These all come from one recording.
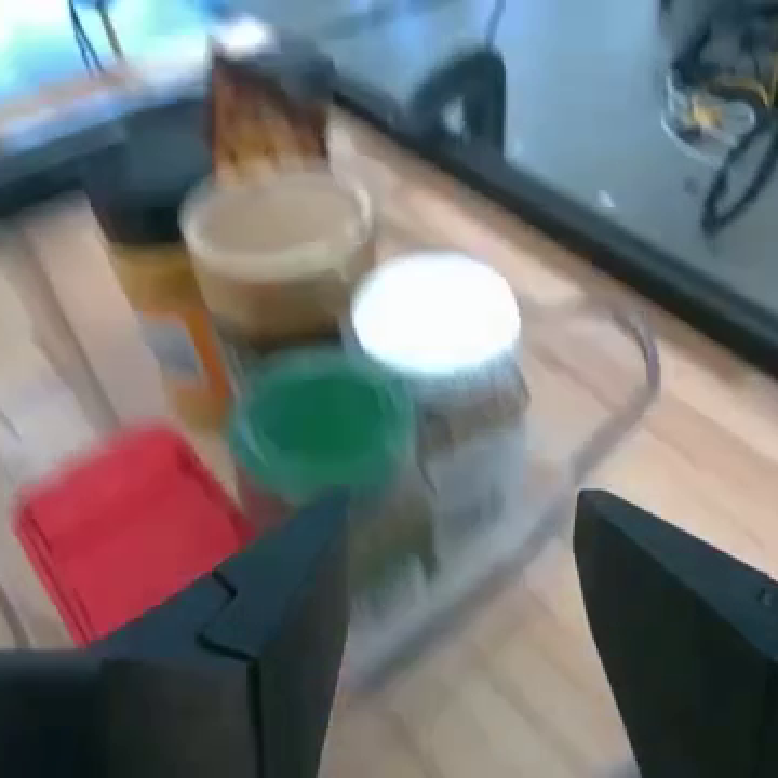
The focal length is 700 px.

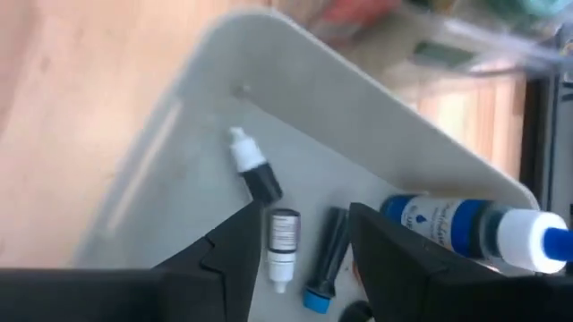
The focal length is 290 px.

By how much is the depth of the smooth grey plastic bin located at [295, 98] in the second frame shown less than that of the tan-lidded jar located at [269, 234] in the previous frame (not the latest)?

2.1 inches

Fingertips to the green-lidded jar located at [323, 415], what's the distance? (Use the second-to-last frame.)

2.6 inches

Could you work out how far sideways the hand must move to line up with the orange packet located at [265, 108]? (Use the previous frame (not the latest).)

Left 2.6 inches

